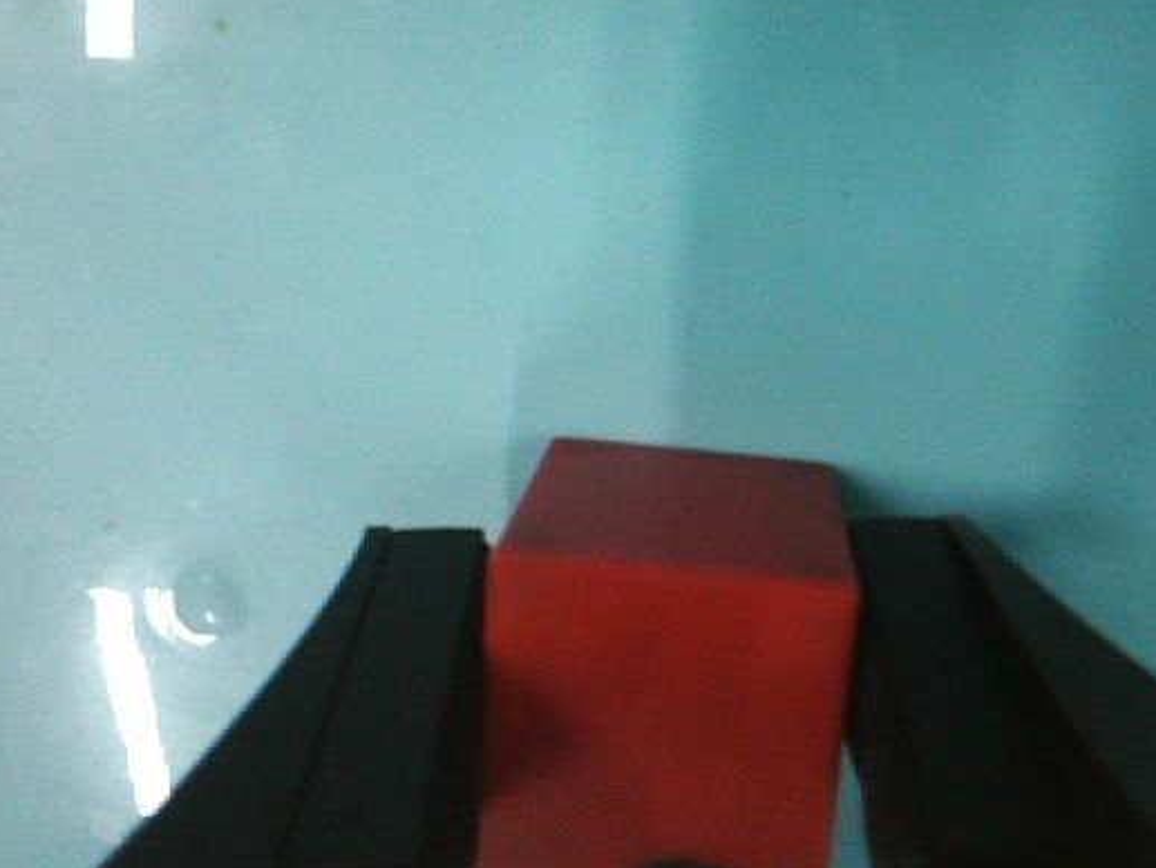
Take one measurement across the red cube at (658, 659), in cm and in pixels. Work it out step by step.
Real span ≈ 3.3 cm
Opposite edges: (487, 655), (849, 665)
Span in the image = √((849 − 487)² + (665 − 655)²) = 362 px
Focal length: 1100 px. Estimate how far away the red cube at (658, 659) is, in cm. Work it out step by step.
Depth = focal length × real span ÷ span in the image = 1100 × 3.3 ÷ 362 = 10.0 cm
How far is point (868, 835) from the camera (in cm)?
10.1
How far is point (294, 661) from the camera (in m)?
0.091
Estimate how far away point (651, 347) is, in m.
0.132
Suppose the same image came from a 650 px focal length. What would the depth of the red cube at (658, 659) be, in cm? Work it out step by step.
Depth = focal length × real span ÷ span in the image = 650 × 3.3 ÷ 362 = 5.9 cm
